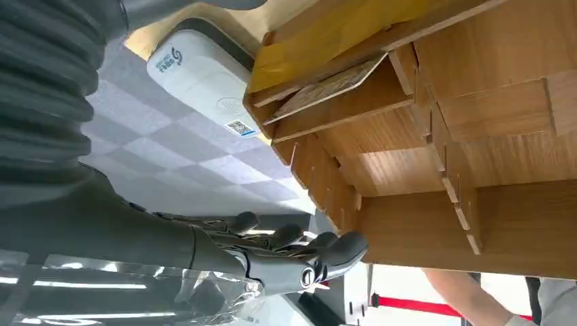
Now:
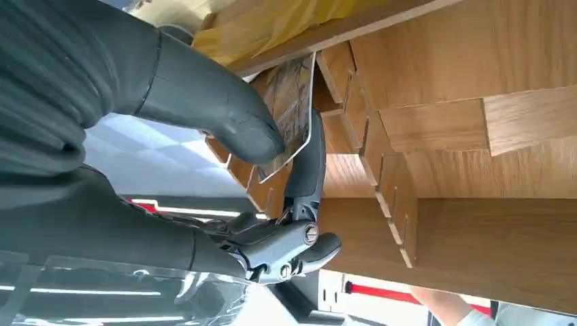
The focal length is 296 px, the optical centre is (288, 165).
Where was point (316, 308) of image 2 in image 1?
[343, 321]
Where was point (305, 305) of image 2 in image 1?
[332, 318]
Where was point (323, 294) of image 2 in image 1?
[349, 307]
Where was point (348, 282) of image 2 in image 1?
[375, 295]
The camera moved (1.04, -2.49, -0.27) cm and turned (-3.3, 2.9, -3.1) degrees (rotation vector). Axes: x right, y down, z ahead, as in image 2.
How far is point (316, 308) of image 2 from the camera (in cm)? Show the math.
In image 1: (343, 321)
Lens distortion: small
With the camera's turn undone = (343, 321) rotated by (3.3, -2.9, 3.1) degrees = (319, 301)
Parallax in y = 301 - 308 = -7 px, too small to triangulate
Estimated depth ≈ 117.3 cm
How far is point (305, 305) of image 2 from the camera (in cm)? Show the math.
In image 1: (332, 318)
Lens distortion: small
With the camera's turn undone = (332, 318) rotated by (3.3, -2.9, 3.1) degrees = (308, 298)
Parallax in y = 298 - 305 = -7 px, too small to triangulate
Estimated depth ≈ 119.3 cm
